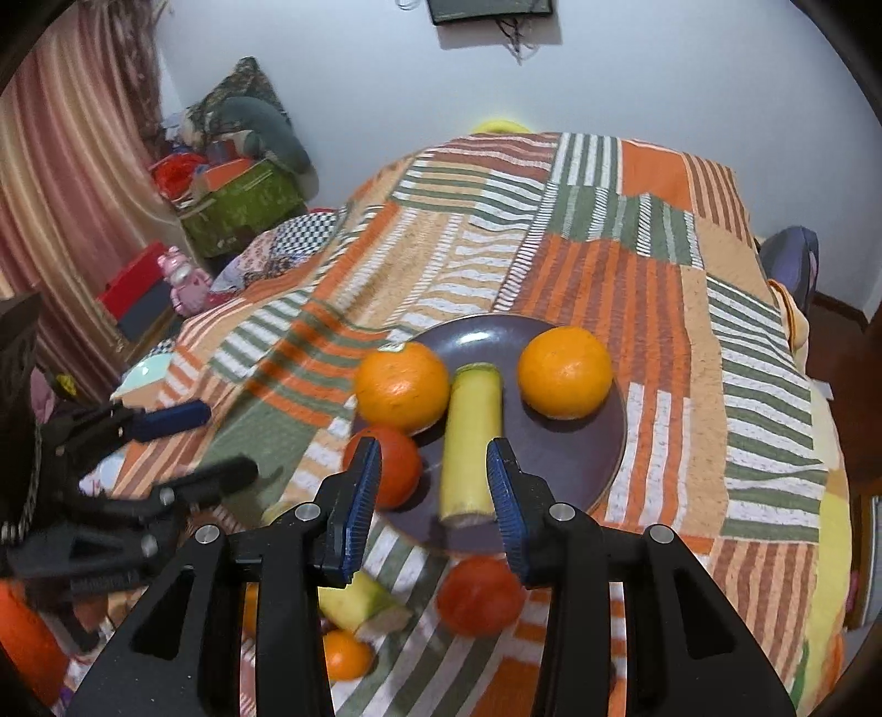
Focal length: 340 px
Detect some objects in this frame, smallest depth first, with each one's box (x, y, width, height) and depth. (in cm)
1. red tomato: [437, 556, 89, 81]; 13.6 cm
2. orange fruit: [342, 426, 80, 84]; 18.8 cm
3. orange fruit: [518, 327, 96, 93]; 19.8 cm
4. dark round plate: [384, 314, 242, 240]; 19.9 cm
5. orange fruit: [354, 342, 96, 93]; 21.3 cm
6. striped patchwork bedspread: [117, 133, 712, 584]; 31.6 cm
7. pink plush toy: [157, 246, 55, 71]; 76.0 cm
8. green storage box: [179, 159, 127, 99]; 113.2 cm

